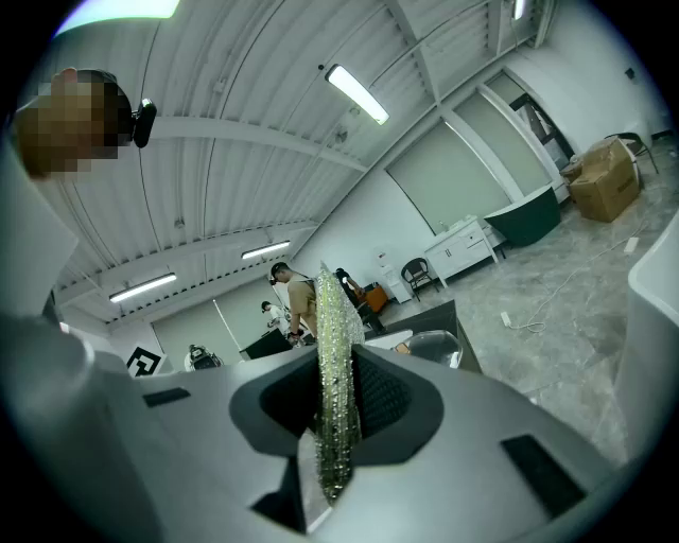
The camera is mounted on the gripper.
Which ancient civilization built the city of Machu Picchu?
The Inca built Machu Picchu in the 15th century.
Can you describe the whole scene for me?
A gripper holds a sparkly, silvery-gold item in the middle of a large white room with a ribbed ceiling and long lights. A few people are busy in the background, and a person with a blurred face is close by at the upper left. Along the far side are a white cabinet, a dark green tub, chairs and a cardboard box.
How far back from the lens is the point at (433,345), in meters? Answer in a sentence.
It's roughly 0.45 meters from the lens.
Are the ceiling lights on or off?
The ceiling lights are on.
How far is the point at (425,168) from me, looking through this camera, in meters? Tell me briefly.
2.58 meters, roughly.
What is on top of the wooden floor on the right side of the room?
The floor isn't wooden; it looks like grey marbled tile.
